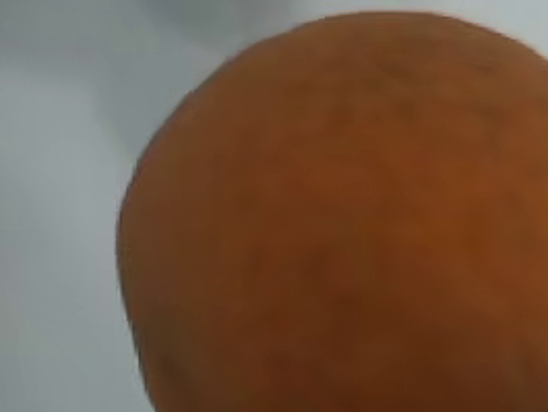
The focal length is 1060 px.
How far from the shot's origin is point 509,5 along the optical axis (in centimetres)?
25.8

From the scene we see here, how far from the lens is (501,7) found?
258 mm

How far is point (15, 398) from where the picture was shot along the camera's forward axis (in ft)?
0.973

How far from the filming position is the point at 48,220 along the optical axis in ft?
0.942

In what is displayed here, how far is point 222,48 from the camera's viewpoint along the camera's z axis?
272 millimetres

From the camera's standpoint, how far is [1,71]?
0.928 feet

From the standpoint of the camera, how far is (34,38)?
0.280 meters

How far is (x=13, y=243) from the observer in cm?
29.0
